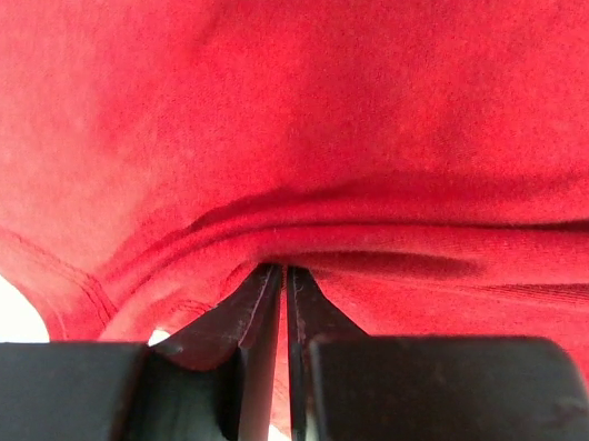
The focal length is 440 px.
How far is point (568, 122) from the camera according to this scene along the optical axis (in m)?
0.10

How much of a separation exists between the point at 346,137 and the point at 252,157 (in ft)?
0.09

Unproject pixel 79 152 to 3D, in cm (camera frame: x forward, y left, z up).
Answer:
(13.5, 6.7, 2.1)

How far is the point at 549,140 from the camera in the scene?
0.10m

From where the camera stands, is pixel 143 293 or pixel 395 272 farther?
pixel 143 293

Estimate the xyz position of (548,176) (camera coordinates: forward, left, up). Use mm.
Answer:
(110, -66, 11)

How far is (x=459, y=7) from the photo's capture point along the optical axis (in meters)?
0.09

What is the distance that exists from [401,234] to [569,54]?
0.193 feet

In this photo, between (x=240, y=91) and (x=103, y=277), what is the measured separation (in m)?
0.09

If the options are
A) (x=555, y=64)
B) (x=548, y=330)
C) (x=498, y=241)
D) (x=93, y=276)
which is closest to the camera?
(x=555, y=64)

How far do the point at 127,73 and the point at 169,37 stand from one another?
0.057 ft

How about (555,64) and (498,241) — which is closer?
(555,64)

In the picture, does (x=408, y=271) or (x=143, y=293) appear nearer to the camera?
(x=408, y=271)

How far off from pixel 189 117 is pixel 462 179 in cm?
7.6

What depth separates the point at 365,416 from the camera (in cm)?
3.9

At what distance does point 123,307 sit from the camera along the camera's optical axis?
0.17 m

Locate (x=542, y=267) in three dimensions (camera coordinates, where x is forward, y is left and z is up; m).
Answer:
(0.119, -0.069, -0.013)

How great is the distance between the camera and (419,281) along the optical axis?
13.2 centimetres

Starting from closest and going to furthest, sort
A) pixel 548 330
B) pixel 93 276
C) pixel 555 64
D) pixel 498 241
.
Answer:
pixel 555 64 → pixel 498 241 → pixel 548 330 → pixel 93 276

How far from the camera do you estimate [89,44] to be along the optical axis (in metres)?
0.12

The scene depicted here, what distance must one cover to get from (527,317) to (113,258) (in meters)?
0.14

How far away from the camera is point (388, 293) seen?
14.4 centimetres

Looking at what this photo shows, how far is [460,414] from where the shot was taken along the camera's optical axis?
3.0 cm
